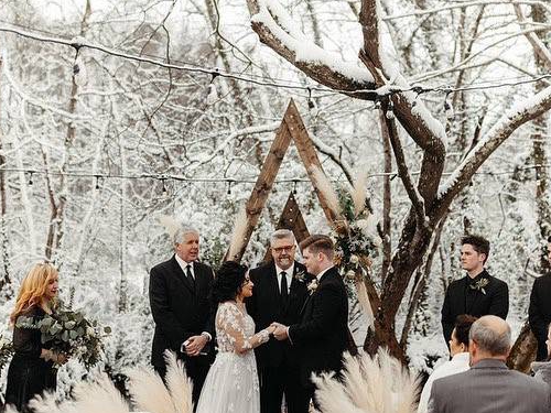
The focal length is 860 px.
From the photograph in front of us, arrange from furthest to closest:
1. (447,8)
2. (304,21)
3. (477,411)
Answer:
1. (304,21)
2. (447,8)
3. (477,411)

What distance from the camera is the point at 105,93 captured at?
10890 millimetres

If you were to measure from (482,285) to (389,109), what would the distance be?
58.4 inches

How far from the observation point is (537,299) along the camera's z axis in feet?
21.0

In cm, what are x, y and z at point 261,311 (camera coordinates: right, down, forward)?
(-10, 77, 631)

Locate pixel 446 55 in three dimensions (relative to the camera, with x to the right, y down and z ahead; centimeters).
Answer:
(247, -217, 1243)

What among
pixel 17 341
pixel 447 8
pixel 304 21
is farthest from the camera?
pixel 304 21

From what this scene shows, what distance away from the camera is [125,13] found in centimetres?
1229

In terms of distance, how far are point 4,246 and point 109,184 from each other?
1.92 m

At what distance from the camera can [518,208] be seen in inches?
487

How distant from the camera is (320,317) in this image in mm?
5198

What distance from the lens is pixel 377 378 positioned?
2.74 m

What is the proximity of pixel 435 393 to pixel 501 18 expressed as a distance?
9.63 meters

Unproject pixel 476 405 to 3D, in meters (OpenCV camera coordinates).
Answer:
(0.78, 0.77, 3.30)

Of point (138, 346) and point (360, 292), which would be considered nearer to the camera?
point (360, 292)

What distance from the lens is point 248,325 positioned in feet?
17.3

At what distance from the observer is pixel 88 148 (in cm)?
1203

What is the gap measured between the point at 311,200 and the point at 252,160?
1919 millimetres

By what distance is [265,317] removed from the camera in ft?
20.7

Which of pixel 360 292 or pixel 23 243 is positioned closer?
pixel 360 292

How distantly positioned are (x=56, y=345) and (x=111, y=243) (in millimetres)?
7367

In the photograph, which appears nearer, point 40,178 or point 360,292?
point 360,292

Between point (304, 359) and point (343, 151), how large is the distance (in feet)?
25.1
